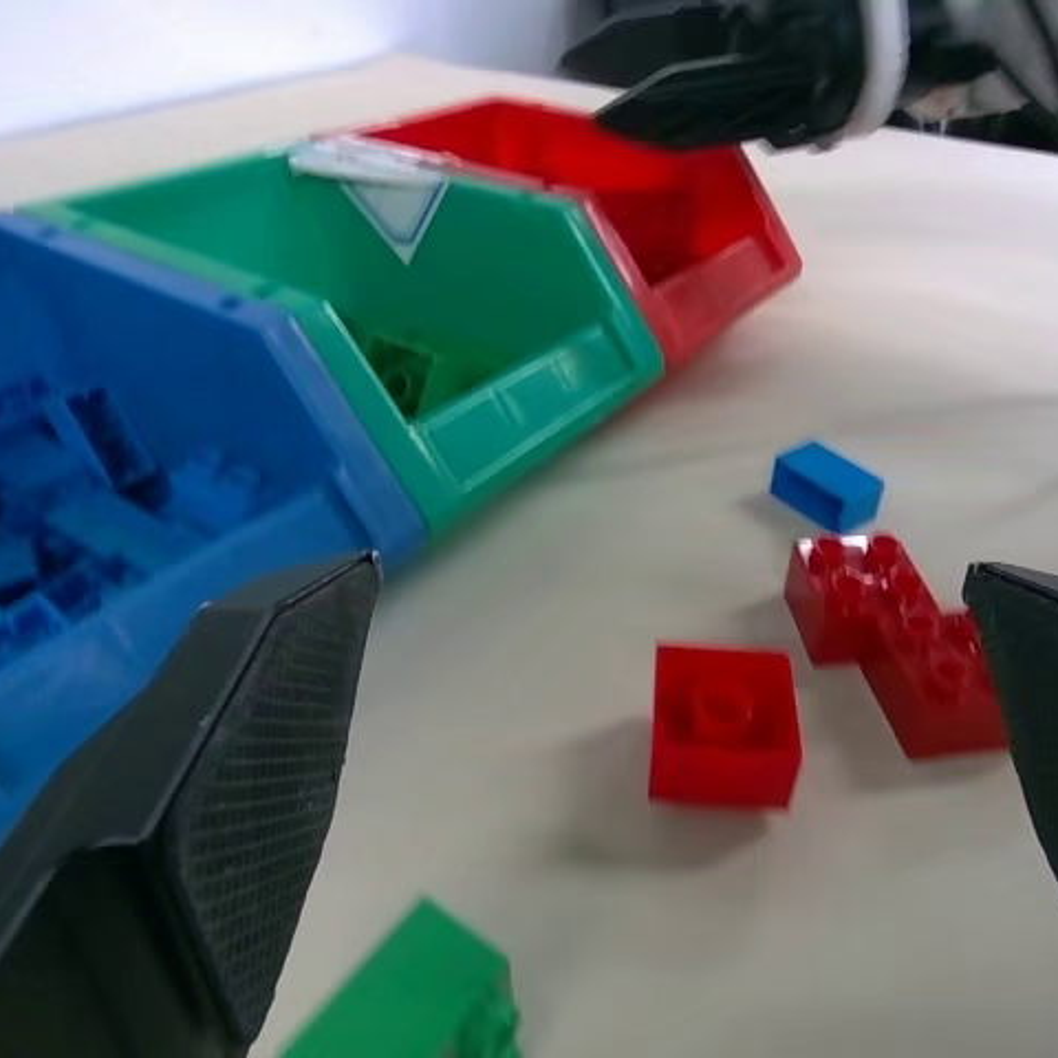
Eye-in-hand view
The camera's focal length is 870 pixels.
For a grab at the centre of this view, which way should the robot correct to get the red block near x=728, y=750, right or left?
Right
If a line-scan sensor read this frame column by column starting from the right edge, which would it capture first, the green block near x=428, y=997 or the red block near x=728, y=750?
The red block
With y pointing up, when moving the mouse from the red block near x=728, y=750 to the green block near x=428, y=997, is the vertical offset positive or negative?
Negative
